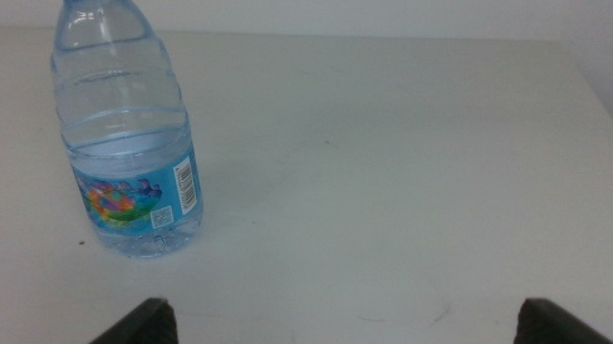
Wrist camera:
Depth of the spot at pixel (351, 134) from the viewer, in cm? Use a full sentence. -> In camera coordinates, the spot at pixel (351, 134) has a depth of 45.4 centimeters.
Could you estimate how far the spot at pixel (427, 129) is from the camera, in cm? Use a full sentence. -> Seen from the camera, the spot at pixel (427, 129) lies at a depth of 45.9 centimeters.
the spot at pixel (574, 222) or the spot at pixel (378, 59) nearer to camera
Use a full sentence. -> Of the spot at pixel (574, 222) and the spot at pixel (378, 59), the one in front from the camera's view is the spot at pixel (574, 222).
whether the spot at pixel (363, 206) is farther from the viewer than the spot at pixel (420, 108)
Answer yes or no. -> No
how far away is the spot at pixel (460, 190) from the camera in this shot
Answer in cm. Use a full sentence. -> Relative to the camera, the spot at pixel (460, 190) sits at a depth of 39.2 centimeters.
